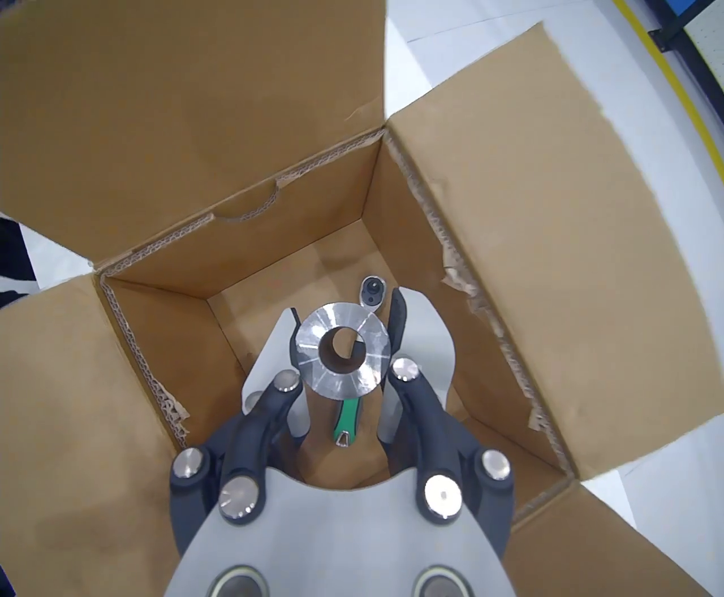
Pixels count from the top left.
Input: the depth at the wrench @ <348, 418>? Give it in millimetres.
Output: About 310 millimetres.
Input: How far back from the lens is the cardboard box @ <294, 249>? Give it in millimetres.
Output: About 328 millimetres.
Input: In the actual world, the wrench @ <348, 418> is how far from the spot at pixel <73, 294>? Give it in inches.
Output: About 10.5 inches.
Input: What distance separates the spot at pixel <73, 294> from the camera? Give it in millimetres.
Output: About 165 millimetres.
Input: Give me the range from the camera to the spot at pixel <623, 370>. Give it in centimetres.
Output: About 17.8 centimetres.
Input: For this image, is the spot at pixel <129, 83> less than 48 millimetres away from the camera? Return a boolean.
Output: False
